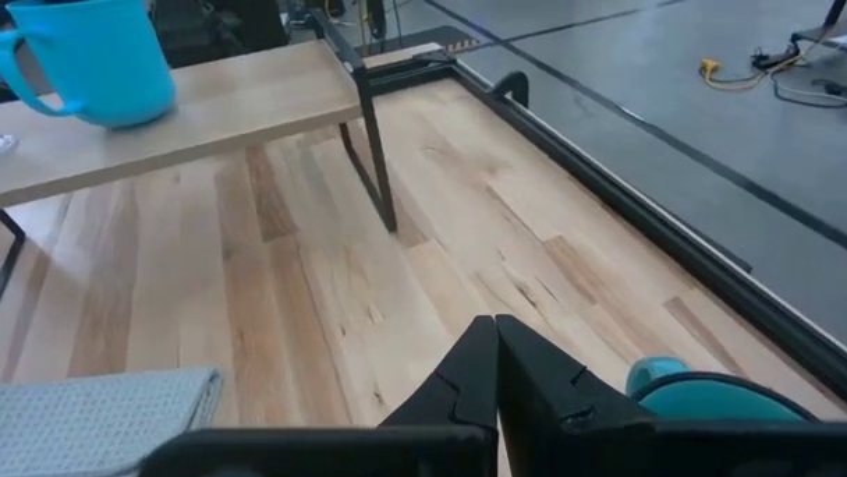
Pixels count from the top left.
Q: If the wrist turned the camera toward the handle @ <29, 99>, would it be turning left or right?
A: Left
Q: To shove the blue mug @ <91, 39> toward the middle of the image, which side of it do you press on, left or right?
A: Left
